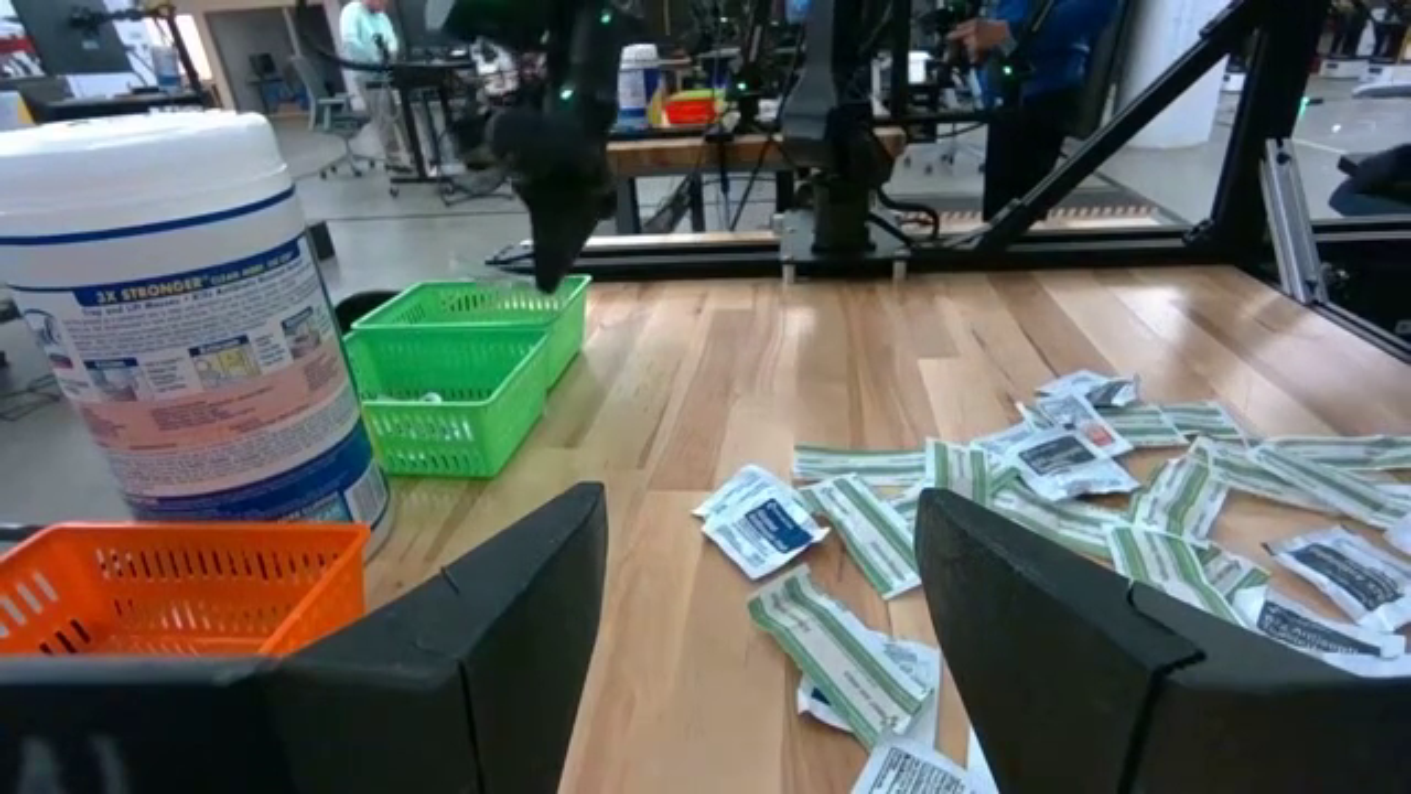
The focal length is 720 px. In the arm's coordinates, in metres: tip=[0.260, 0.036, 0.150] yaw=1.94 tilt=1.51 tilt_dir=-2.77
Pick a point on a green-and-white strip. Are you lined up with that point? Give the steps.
Green-and-white strip: at (825, 640)
Where the gripper would land, going straight down: below the image
Error right in the image ≈ 0.026 m
Error up in the image ≈ 0.142 m
Image right, in the arm's axes = (cos(yaw), sin(yaw)) = (cos(1.94), sin(1.94)) = (-0.361, 0.933)
Image up, in the arm's axes = (-sin(yaw), cos(yaw)) = (-0.933, -0.361)
Move = error right * image right + error up * image up = 0.026 * (-0.361, 0.933) + 0.142 * (-0.933, -0.361) = (-0.142, -0.027) m
Target = tip + move = (0.260, 0.036) + (-0.142, -0.027) = (0.118, 0.009) m
Distance to move = sqrt((-0.142)^2 + (-0.027)^2) = 0.145 m
Lined up (within 0.02 m)? 0.145 >= 0.02, so no
